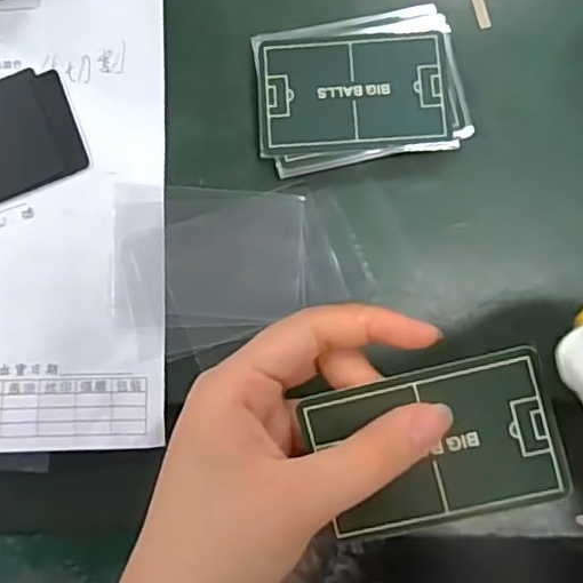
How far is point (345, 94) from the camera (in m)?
0.297
